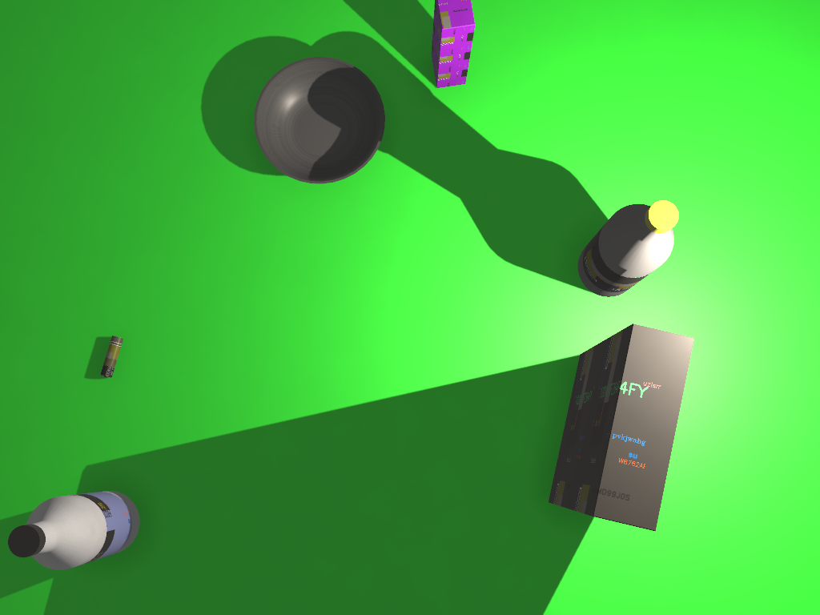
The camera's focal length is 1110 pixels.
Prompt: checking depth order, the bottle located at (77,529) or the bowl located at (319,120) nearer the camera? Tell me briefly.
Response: The bottle is nearer.

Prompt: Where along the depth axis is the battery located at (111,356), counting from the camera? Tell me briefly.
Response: Somewhere near 4.4 feet.

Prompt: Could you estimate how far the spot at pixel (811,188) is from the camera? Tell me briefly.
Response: Roughly 4.6 feet from the viewpoint.

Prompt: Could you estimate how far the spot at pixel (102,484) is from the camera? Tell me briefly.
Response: It's 4.4 feet away.

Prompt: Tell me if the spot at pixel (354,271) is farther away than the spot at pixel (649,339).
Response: Yes.

